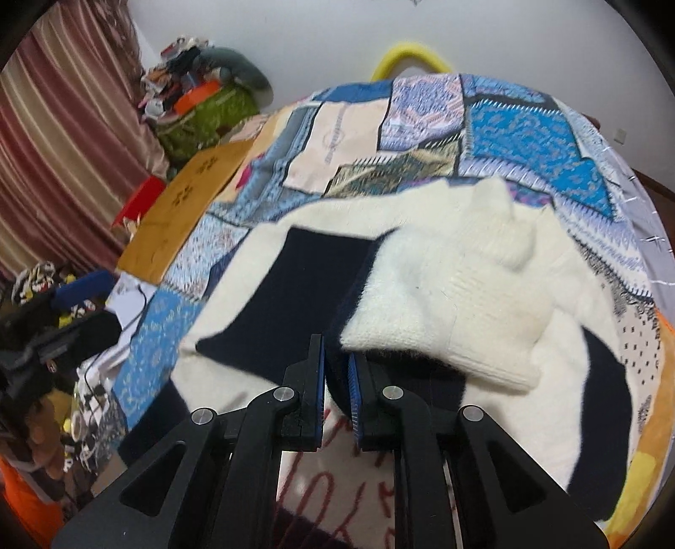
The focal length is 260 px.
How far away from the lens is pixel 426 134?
0.400 metres

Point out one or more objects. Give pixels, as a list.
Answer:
- sleeve (443, 295)

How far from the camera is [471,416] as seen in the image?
0.062 meters

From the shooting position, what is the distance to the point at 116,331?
0.083 meters

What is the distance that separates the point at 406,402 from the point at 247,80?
172.3 centimetres

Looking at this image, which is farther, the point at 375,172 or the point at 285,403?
the point at 375,172

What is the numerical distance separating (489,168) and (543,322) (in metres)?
0.218

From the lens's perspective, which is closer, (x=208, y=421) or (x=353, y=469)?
(x=208, y=421)

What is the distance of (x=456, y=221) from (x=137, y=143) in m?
1.924

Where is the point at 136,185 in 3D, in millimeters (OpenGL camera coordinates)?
(-1235, 607, -1241)

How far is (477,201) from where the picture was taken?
0.190 m

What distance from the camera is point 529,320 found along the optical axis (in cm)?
11.6

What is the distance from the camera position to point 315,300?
196 mm

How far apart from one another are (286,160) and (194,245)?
248mm

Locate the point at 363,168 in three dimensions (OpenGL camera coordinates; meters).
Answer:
(0.062, 0.203, -0.440)

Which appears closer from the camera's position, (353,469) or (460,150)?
(353,469)

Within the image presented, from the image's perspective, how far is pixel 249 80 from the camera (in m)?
1.161

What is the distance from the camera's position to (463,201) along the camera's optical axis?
20.0 centimetres
